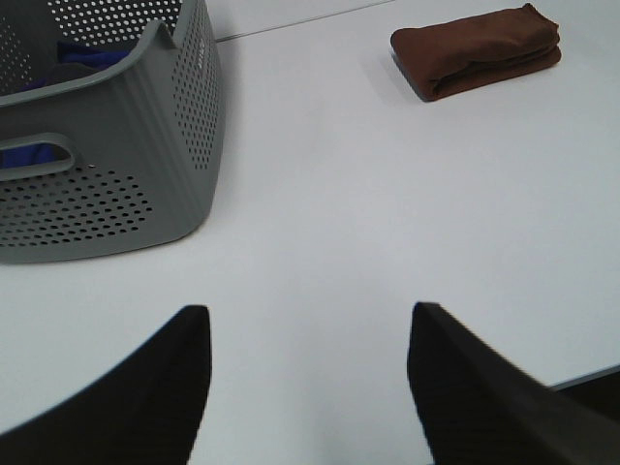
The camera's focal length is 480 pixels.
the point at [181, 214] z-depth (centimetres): 44.0
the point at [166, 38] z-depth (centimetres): 37.1
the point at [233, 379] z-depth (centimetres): 37.4
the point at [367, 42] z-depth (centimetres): 64.6
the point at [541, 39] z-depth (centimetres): 53.4
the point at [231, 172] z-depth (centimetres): 51.9
